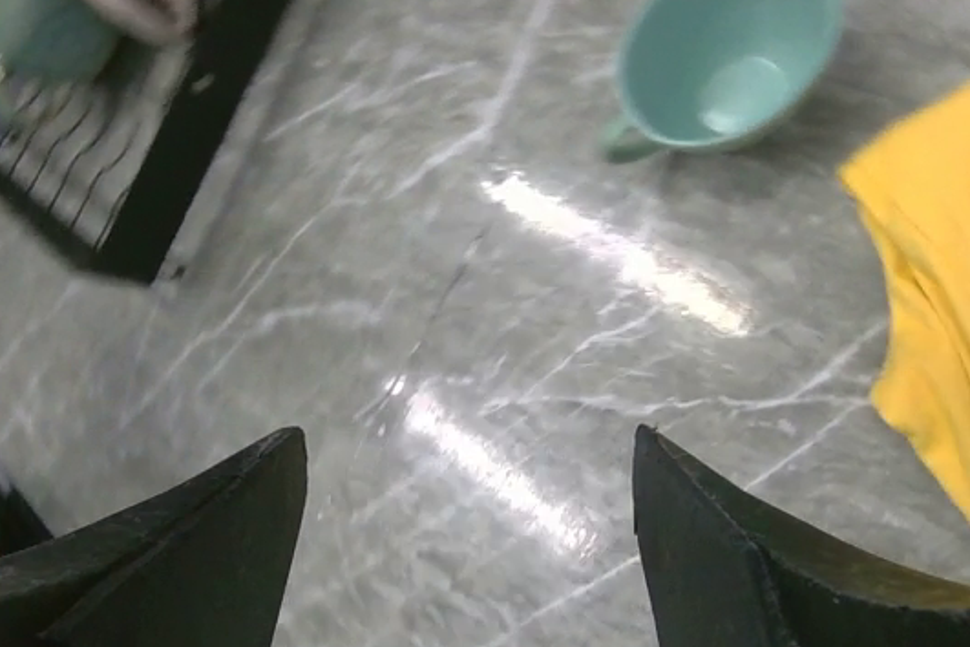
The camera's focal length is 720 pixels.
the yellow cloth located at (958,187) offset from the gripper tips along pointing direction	16 centimeters
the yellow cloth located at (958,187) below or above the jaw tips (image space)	above
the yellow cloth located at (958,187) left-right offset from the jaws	right: 19 centimeters
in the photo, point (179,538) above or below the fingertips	below
